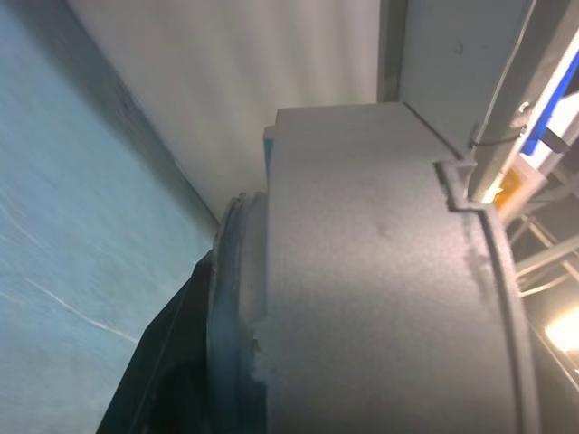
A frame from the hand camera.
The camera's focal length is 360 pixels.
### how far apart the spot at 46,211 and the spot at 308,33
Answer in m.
My estimate is 0.532m.

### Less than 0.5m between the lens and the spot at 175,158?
no

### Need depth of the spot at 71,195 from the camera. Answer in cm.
That's 26.2cm.

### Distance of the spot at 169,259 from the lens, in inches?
The camera is 16.0in from the spot at 169,259.

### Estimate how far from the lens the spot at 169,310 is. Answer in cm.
About 7.1cm.

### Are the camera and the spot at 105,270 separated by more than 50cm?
no

